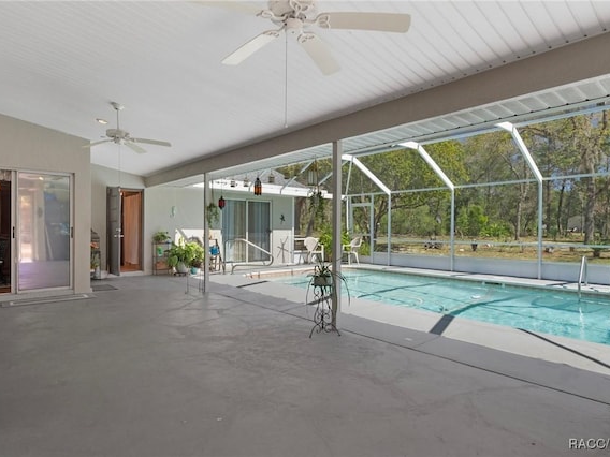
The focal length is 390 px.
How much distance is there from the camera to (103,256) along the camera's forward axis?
1030 cm

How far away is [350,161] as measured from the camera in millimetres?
11813

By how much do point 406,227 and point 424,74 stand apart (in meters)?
9.06

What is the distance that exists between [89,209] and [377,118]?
594 centimetres

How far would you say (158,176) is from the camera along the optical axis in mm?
10062

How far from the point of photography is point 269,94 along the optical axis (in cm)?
467

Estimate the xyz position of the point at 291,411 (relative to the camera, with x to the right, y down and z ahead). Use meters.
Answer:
(-0.09, 1.29, 2.76)

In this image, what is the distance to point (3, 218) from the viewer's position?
10.0 meters

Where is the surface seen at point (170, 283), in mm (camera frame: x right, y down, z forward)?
(-3052, 1252, 8883)

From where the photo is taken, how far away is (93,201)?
10062 millimetres

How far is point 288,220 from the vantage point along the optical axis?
43.2 feet

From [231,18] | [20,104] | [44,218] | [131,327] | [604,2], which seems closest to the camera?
[604,2]

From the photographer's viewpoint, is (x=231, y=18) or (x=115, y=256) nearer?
(x=231, y=18)

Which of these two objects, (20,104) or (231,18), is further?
(20,104)

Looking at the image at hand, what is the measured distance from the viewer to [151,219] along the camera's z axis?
10.7 m

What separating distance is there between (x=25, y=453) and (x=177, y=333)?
8.24 feet

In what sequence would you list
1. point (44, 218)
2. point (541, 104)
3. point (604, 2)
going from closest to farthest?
point (604, 2), point (541, 104), point (44, 218)

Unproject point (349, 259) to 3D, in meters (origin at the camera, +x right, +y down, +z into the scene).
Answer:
(1.46, 1.00, 12.88)

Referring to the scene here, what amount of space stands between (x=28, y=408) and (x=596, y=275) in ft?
33.6

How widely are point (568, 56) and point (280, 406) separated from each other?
3.48 metres

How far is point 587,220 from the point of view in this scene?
1002 centimetres

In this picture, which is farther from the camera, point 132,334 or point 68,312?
point 68,312

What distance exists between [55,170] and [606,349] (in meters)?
8.74
